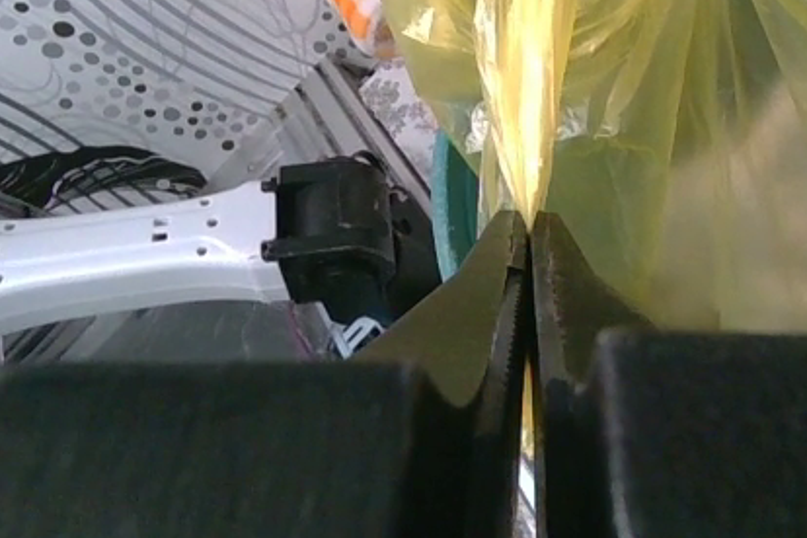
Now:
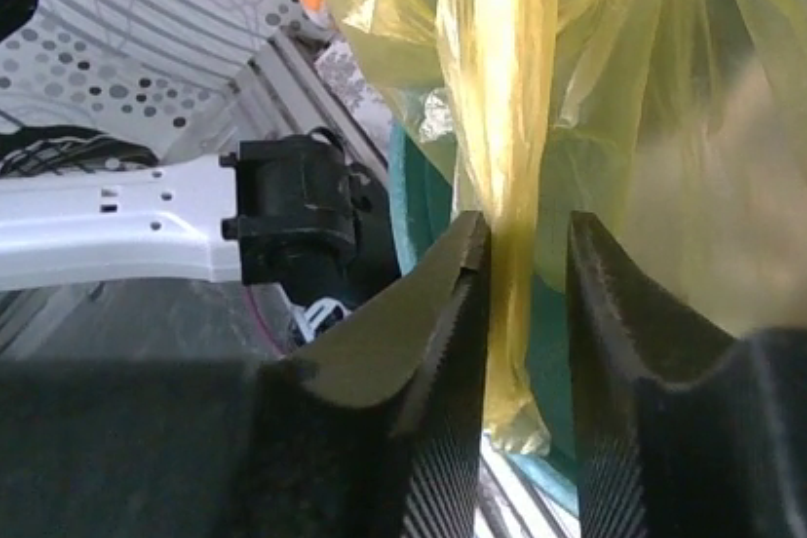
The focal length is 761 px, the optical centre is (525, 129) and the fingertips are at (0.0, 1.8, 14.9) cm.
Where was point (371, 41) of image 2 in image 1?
[428, 52]
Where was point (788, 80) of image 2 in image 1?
out of view
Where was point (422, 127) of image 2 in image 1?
[467, 139]
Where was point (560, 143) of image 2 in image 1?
[600, 153]
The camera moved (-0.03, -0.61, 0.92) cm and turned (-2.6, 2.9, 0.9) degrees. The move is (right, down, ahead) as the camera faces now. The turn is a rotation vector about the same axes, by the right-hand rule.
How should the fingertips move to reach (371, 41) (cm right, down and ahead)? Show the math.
Match in image 1: (428, 52)
Lens distortion: small
Corrected for the turn = (428, 52) rotated by (2.6, -2.9, -0.9) degrees = (386, 18)
Shift in y = 18 - 41 = -23 px
Pixels from centre = 18 - 129 = -111 px
Depth = (focal length * move down - pixels from centre * move ahead) / shift = (761 * (-0.61) - (-111) * 0.92) / (-23) = (-464.21 - (-102.12)) / (-23) = -362.09 / (-23) = 15.7 cm
Right of the camera = (x - centre x) * depth / focal length = (371 - 525) * 15.7 / 761 = -3.2 cm
Down from the camera = (y - centre y) * depth / focal length = (41 - 129) * 15.7 / 761 = -1.8 cm
Offset = (right, down, depth) - fingertips = (-3.2, -1.8, 15.7) - (0.0, 1.8, 14.9) = (-3.2, -3.6, 0.8) cm
Between the fingers? no
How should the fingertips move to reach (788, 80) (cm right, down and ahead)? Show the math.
Match in image 1: out of view, so can't triangulate
Estimated depth ≈ 19.2 cm
Right of the camera = (x - centre x) * depth / focal length = (788 - 525) * 19.2 / 761 = 6.6 cm
Down from the camera = (y - centre y) * depth / focal length = (80 - 129) * 19.2 / 761 = -1.2 cm
Offset = (right, down, depth) - fingertips = (6.6, -1.2, 19.2) - (0.0, 1.8, 14.9) = (6.6, -3.0, 4.3) cm
Between the fingers? no
